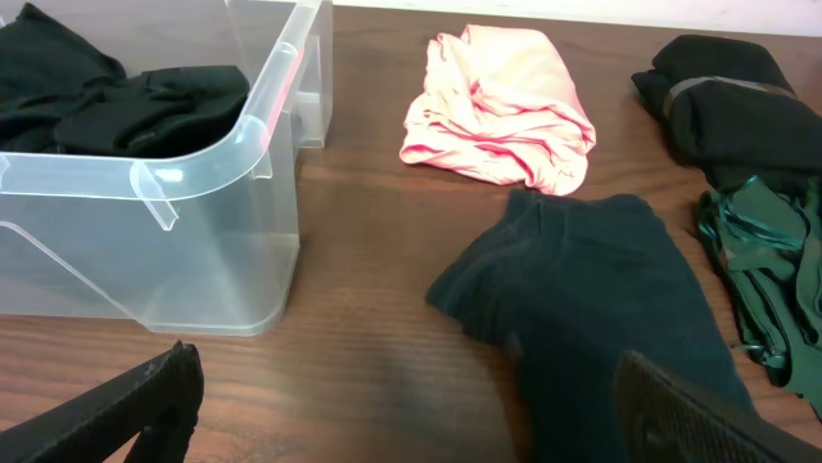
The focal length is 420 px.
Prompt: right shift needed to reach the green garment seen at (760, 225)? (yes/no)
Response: yes

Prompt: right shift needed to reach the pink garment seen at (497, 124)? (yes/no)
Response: yes

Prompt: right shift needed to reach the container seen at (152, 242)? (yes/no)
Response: no

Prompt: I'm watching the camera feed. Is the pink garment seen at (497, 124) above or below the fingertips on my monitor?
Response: above

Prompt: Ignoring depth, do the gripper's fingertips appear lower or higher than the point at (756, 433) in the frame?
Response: higher

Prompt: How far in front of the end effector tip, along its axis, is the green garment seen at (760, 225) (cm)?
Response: 16.0

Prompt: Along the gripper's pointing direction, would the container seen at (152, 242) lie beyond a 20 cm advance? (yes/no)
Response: no

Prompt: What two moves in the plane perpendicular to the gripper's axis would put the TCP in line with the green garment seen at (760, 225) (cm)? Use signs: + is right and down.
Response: 21.5, 3.1

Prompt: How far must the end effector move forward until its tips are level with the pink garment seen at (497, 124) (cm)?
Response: 25.6

